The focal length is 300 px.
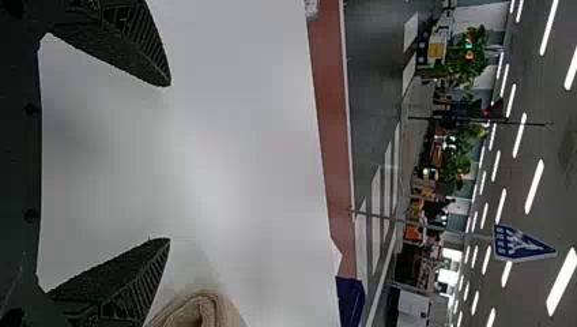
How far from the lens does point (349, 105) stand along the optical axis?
323.2cm

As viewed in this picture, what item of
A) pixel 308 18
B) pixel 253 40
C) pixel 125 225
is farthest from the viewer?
pixel 308 18

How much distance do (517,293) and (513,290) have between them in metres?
0.209

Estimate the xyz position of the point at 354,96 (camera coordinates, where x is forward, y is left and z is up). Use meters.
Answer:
(3.352, -0.748, 0.753)

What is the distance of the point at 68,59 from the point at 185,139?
10.1 centimetres

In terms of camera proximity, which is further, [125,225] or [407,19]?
[407,19]

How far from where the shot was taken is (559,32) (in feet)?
18.561

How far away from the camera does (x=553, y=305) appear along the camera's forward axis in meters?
4.155

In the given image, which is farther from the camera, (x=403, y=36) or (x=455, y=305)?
(x=455, y=305)

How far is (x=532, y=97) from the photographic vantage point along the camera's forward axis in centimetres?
662.7

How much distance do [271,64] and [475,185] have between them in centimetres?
1143.1

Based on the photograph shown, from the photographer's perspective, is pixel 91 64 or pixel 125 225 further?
pixel 125 225

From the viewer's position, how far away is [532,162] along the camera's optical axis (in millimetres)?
5999

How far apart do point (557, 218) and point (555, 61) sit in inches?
123.91

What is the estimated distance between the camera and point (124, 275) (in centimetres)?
14.0

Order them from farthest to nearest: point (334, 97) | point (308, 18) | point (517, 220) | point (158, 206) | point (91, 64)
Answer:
point (517, 220)
point (334, 97)
point (308, 18)
point (158, 206)
point (91, 64)

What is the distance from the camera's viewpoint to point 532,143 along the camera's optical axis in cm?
616.2

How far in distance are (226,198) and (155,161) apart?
0.322 ft

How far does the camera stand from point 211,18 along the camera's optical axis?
0.260m

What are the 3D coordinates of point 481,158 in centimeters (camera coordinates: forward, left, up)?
(981.0, -645.5, 11.8)

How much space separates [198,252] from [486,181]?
445.01 inches

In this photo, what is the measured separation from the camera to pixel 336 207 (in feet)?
10.810

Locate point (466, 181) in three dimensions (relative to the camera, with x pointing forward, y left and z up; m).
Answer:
(9.998, -6.059, -0.671)
